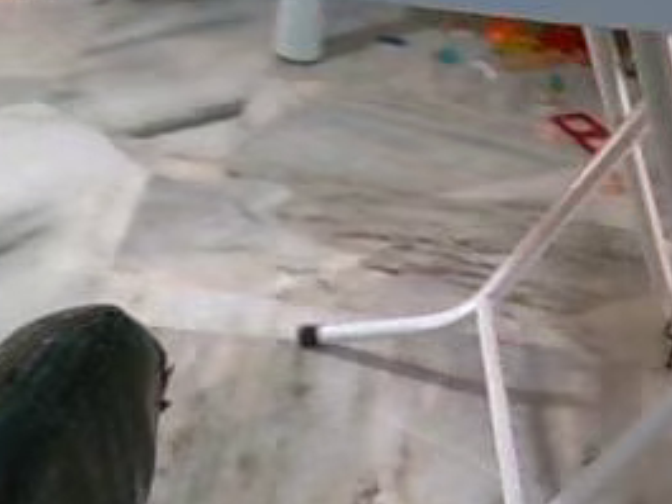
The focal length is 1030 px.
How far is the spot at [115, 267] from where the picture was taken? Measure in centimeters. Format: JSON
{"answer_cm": 139}

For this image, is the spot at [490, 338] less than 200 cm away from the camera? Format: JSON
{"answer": true}

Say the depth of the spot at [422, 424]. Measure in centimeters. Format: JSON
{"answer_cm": 118}

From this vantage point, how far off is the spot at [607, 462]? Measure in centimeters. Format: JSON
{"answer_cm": 78}

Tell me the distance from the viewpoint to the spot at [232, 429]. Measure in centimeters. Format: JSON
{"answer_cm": 116}

